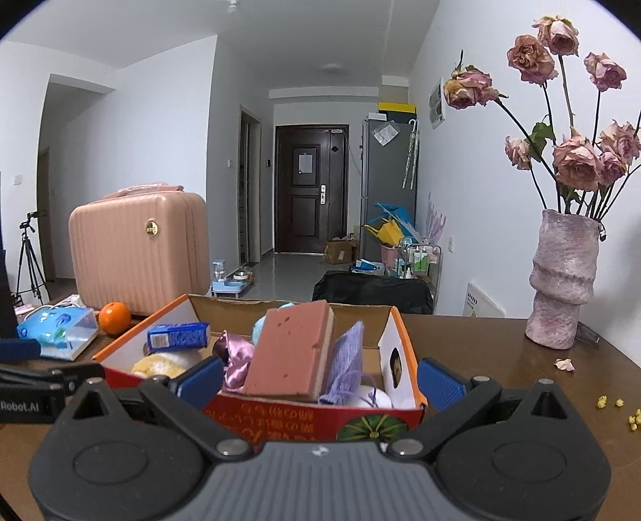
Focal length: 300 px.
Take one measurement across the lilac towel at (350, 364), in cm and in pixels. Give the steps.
True span ≈ 3.0 cm
Edge pixels: (332, 359), (362, 368)
Apparent span = √((362 − 332)² + (368 − 359)²) = 31 px
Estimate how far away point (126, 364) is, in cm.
28.1
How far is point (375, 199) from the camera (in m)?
2.81
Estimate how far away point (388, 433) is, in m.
0.21
